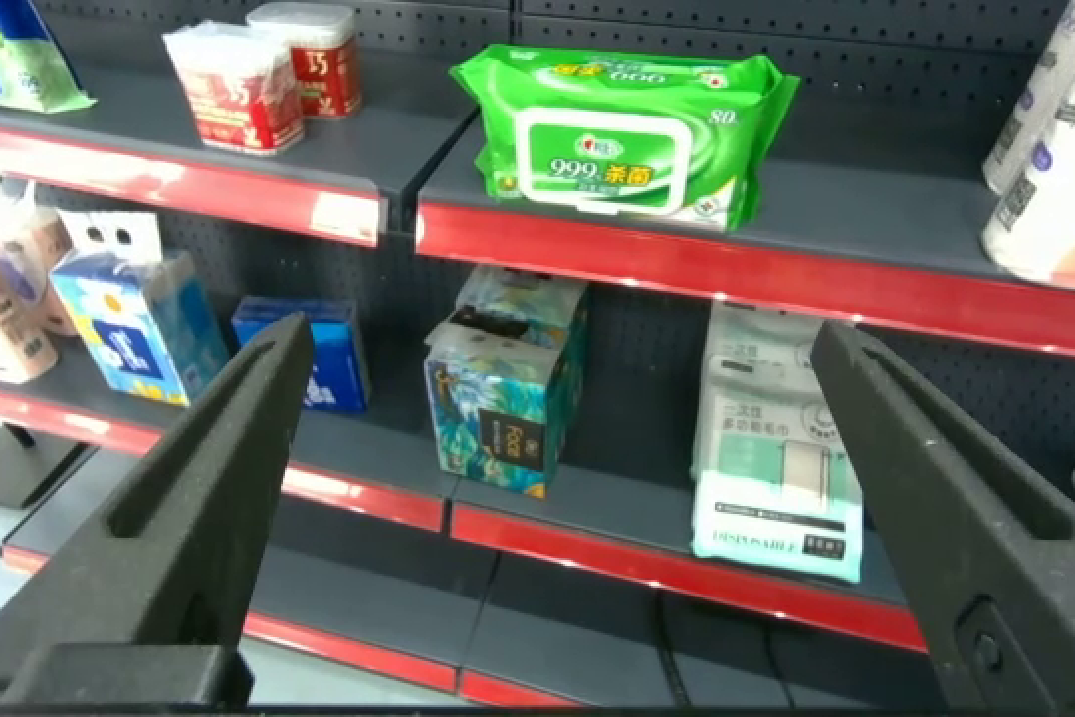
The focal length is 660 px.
To slide the teal box seen at x=136, y=305 toward the centre of the photo, which side of it should you push on, left or right? left
If the teal box seen at x=136, y=305 were pushed sideways toward the image's middle, would it go left or right? right
